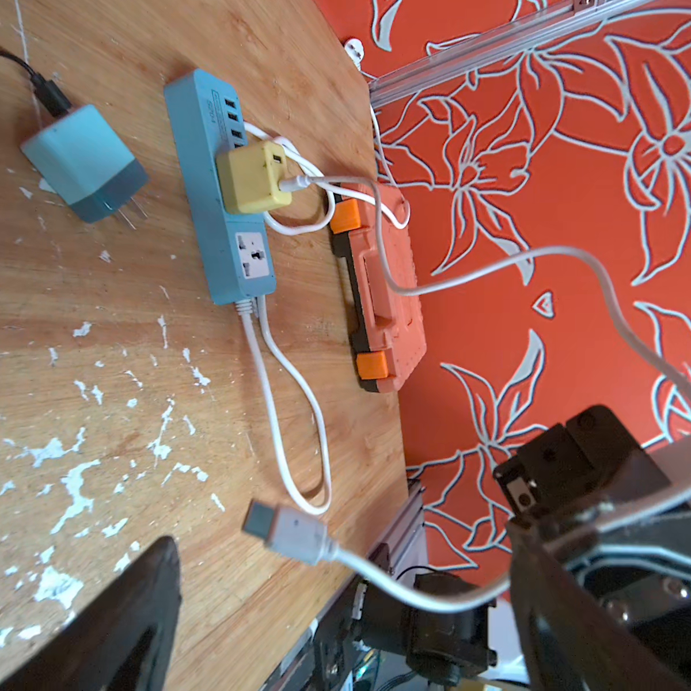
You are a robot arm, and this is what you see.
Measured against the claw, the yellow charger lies left.
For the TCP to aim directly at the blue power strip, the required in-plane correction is 10.1 cm to the left and 10.0 cm up.
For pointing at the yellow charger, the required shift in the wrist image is up.
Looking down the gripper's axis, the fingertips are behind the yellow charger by 22.8 cm.
